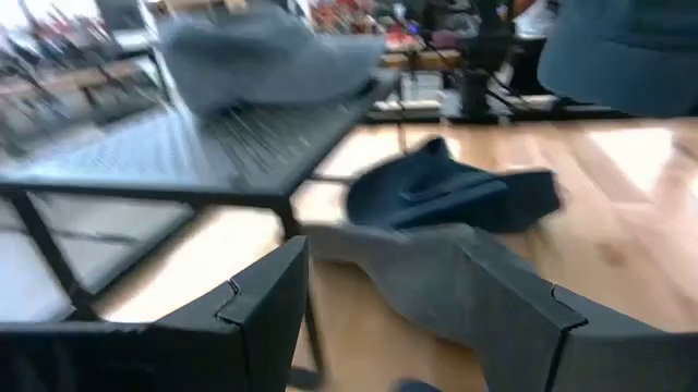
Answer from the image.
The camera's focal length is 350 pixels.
Input: Is the spot at pixel [540, 102] more remote from the camera than the spot at pixel [496, 215]? (yes/no)
Output: Yes.
Input: Is it the spot at pixel [492, 115] or the spot at pixel [488, 340] that's farther from the camera?
Output: spot at pixel [492, 115]
Input: Depth check: which is nearer the camera, the spot at pixel [24, 63] or the spot at pixel [674, 250]?
Output: spot at pixel [674, 250]
Input: depth from camera for the spot at pixel [219, 88]
(in cm) Number only.
Output: 35.0
Input: Next, the distance between the spot at pixel [488, 340] and the spot at pixel [24, 63]. (in cm) Number only.
Output: 353.8
Input: Distance of the spot at pixel [496, 215] relative to the spot at pixel [492, 115], in cm? Number only.
Output: 37.0
Input: how far between the spot at pixel [219, 88] and the spot at pixel [540, 102]
(in cm) Number only.
Output: 59.3
